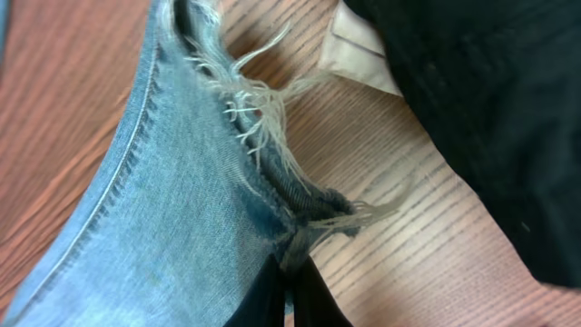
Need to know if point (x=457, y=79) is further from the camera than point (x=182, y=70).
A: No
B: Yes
A: No
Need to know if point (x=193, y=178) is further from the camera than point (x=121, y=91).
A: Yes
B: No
B: No
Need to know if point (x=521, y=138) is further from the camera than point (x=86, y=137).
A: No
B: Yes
A: No
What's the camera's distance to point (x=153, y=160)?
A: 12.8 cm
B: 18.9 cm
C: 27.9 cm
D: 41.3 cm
B: 18.9 cm
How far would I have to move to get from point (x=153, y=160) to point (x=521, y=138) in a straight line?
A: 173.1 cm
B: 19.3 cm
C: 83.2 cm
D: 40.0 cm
B: 19.3 cm
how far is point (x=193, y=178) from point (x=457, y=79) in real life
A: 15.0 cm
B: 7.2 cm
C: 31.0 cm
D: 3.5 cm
A: 15.0 cm
